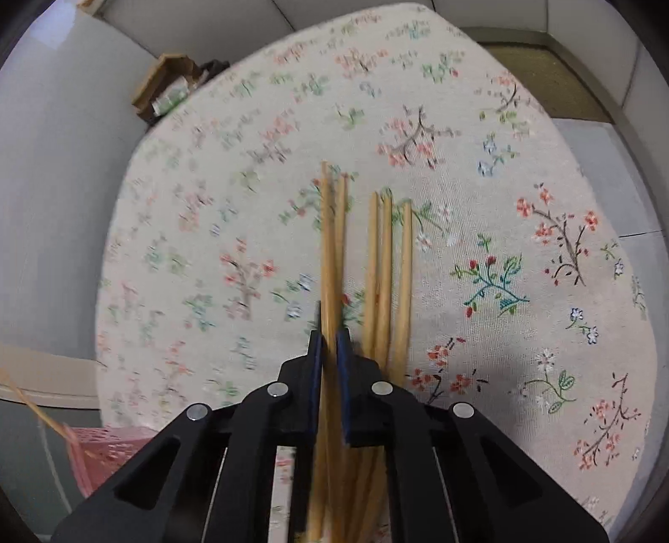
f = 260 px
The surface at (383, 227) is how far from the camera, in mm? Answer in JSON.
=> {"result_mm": 140}
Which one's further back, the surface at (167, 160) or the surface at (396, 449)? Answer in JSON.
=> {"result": "surface at (167, 160)"}
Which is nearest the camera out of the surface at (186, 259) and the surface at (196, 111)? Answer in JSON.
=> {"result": "surface at (186, 259)"}
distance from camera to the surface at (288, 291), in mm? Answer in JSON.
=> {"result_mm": 155}
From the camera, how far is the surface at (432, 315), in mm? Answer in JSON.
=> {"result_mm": 121}
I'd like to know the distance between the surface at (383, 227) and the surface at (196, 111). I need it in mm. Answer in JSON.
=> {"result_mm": 332}
